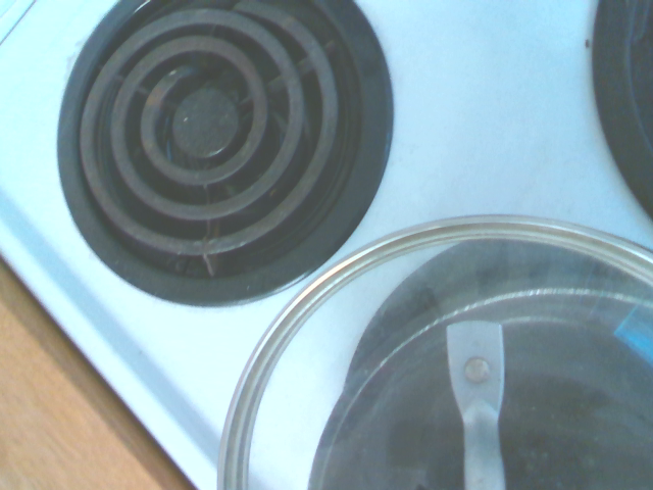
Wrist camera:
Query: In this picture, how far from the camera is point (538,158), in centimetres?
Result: I'd say 28.6 cm.
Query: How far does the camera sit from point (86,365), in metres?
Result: Somewhere near 0.319 m.
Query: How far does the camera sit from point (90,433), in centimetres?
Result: Its depth is about 30.5 cm.
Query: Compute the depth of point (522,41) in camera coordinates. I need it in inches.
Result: Close to 11.6 in.
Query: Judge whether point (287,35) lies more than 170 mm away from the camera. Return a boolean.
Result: true
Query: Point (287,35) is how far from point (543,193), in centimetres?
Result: About 14.7 cm, straight-line.
